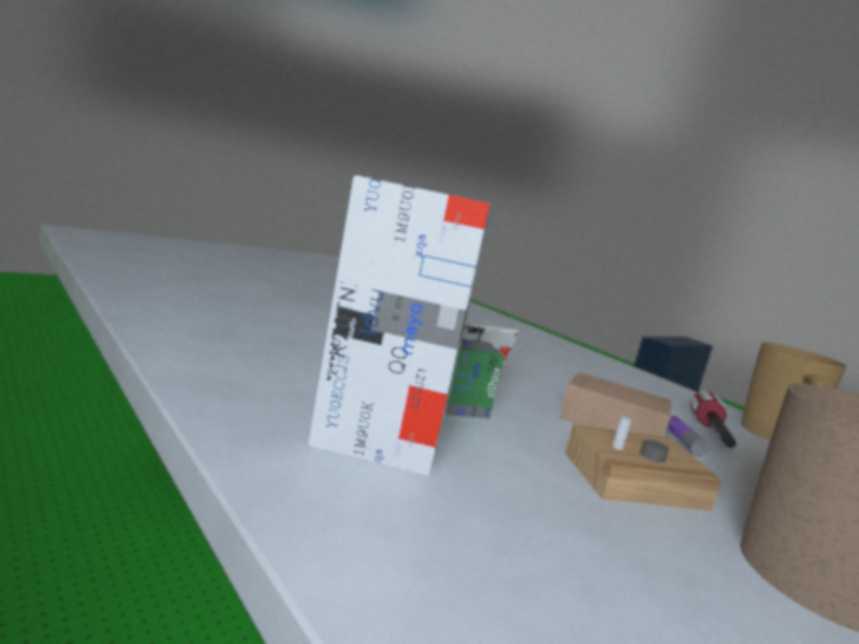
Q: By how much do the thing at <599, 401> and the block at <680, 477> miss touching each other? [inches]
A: 1.1 inches
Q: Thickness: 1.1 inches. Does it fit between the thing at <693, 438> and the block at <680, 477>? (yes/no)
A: yes
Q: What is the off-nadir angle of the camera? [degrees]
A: 78 degrees
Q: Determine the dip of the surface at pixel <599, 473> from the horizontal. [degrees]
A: 89 degrees
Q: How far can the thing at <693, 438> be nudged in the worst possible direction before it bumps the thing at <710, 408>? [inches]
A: 0.6 inches
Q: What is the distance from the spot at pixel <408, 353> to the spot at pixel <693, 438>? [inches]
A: 10.7 inches
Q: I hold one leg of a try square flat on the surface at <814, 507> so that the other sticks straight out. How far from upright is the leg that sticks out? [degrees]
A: 88 degrees
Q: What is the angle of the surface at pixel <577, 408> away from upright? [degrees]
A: 0 degrees
